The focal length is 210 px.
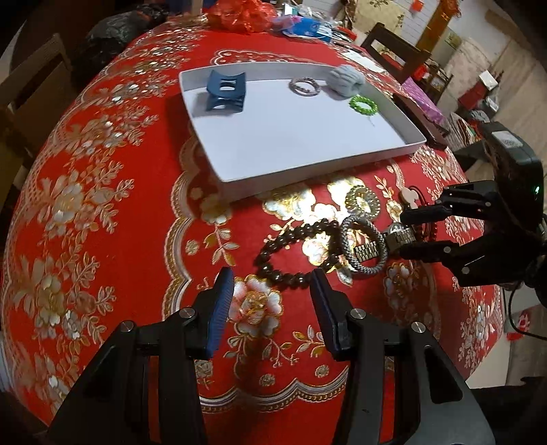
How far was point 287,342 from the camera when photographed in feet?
0.47

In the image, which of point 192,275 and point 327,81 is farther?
point 327,81

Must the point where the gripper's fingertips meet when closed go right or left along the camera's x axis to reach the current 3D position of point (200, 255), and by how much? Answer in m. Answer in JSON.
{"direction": "left", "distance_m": 0.055}

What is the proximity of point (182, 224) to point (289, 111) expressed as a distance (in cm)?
19.9

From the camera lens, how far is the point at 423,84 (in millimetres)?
1944

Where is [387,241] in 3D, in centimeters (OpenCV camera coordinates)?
(11.5, 1.6, 18.5)

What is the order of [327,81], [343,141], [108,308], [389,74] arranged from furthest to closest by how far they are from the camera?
[389,74] → [327,81] → [343,141] → [108,308]

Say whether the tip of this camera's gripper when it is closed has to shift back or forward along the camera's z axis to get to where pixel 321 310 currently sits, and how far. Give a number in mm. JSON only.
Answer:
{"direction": "back", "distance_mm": 38}

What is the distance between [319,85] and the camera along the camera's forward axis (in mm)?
292

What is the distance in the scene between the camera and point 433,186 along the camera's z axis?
0.26 meters

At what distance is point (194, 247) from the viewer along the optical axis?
15.9 centimetres

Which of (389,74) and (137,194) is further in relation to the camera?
(389,74)

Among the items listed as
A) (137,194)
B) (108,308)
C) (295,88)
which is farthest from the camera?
(295,88)

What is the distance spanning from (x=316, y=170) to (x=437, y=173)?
0.28 metres

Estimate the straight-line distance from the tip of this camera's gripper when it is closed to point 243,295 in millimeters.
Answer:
34

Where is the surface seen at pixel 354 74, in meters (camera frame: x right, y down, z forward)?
(0.139, -0.249, 0.265)

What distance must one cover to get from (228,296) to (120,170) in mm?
177

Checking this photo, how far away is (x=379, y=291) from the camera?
0.565 ft

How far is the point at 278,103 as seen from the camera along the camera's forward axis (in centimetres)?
25.5

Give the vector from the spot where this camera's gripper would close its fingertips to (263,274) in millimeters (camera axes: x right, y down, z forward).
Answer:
(-5, 4, 30)

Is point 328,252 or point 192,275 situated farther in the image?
point 328,252

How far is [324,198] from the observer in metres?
0.20

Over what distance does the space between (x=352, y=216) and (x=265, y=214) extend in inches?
3.35

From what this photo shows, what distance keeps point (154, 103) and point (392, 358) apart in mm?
408

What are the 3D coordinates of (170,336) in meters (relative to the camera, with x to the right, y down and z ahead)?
(-0.037, 0.041, 0.064)

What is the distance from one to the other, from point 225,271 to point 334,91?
0.35m

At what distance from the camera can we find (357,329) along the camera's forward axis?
7.0 cm
